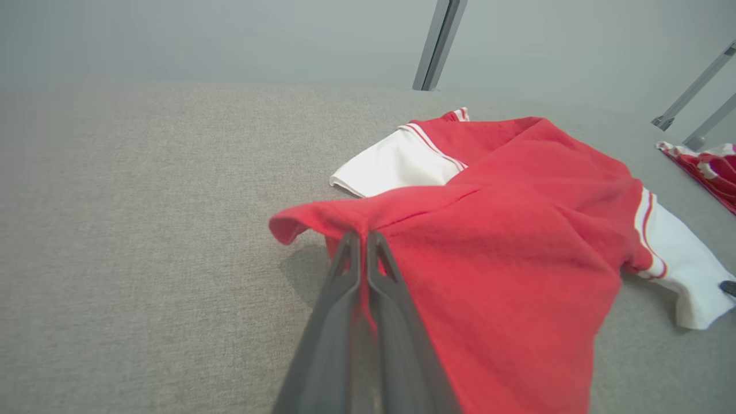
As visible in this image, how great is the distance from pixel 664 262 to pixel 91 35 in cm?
81.6

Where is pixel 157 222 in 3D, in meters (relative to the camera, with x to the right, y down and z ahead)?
(-0.138, 0.001, 0.181)

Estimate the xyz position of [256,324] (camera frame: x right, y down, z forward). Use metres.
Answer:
(-0.062, 0.057, 0.153)

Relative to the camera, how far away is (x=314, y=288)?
0.170 meters

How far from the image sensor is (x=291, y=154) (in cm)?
24.5

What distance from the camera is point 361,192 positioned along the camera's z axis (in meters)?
0.218

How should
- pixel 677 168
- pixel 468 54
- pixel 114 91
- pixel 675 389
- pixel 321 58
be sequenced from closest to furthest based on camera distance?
pixel 675 389
pixel 114 91
pixel 677 168
pixel 321 58
pixel 468 54

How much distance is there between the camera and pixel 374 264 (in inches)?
3.46

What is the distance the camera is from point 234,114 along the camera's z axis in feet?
0.906

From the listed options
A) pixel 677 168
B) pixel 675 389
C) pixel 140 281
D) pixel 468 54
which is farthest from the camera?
pixel 468 54

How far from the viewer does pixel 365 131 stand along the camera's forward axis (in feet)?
0.945

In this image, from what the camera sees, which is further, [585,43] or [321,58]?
[585,43]

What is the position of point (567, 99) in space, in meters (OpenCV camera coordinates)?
(0.604, -0.370, 0.837)

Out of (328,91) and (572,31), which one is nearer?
(328,91)

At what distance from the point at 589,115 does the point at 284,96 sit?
1.634ft

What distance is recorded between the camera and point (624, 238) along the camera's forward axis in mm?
191

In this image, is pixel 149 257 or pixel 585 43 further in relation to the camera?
pixel 585 43

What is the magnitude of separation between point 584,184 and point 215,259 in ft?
0.881

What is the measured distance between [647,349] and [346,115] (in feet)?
1.078

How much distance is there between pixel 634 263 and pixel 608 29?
0.829 m

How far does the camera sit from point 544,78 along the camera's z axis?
30.15 inches

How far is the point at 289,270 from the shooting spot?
17.4 cm

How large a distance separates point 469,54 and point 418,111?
46.0 cm
